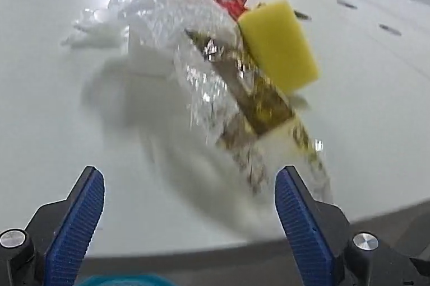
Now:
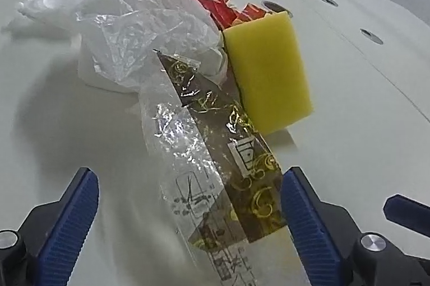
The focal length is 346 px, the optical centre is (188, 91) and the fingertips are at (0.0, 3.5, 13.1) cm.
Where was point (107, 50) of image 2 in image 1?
[148, 31]
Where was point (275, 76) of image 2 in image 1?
[281, 48]
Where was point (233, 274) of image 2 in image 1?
[250, 166]
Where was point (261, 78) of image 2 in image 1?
[271, 50]
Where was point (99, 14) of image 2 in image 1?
[140, 10]
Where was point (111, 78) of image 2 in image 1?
[153, 47]
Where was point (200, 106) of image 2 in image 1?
[218, 58]
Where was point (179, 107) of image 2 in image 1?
[203, 60]
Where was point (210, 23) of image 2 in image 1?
[225, 14]
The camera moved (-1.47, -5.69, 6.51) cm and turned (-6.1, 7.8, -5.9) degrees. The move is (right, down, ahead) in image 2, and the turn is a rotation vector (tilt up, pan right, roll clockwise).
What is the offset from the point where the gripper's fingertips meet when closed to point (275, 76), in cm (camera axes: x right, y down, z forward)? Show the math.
In image 1: (281, 48)
Lens distortion: small
Without the rotation = (281, 48) rotated by (6.1, -7.8, 5.9) degrees = (239, 19)
Shift in y = 19 - 76 = -57 px
Pixels from centre = 19 - 91 = -72 px
Depth = (focal length · move down - pixels from centre · move ahead) / shift = (346 · (-5.69) - (-72) · 6.51) / (-57) = (-1968.74 - (-468.72)) / (-57) = -1500.02 / (-57) = 26.3 cm
Right of the camera = (x - centre x) · depth / focal length = (275 - 188) · 26.3 / 346 = 6.6 cm
Down from the camera = (y - centre y) · depth / focal length = (76 - 91) · 26.3 / 346 = -1.1 cm
From the fingertips = (right, down, depth) - fingertips = (6.6, -1.1, 26.3) - (0.0, 3.5, 13.1) = (6.6, -4.6, 13.2) cm
Would the fingertips close on that exact spot? no
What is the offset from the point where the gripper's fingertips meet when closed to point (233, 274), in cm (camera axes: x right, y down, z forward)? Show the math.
In image 1: (250, 166)
Lens distortion: too large to triangulate
Estimated depth ≈ 13.8 cm
Right of the camera ≈ 2.0 cm
Down from the camera ≈ 8.2 cm
From the fingertips = (right, down, depth) - fingertips = (2.0, 8.2, 13.8) - (0.0, 3.5, 13.1) = (2.0, 4.7, 0.7) cm
Would the fingertips close on that exact spot? no
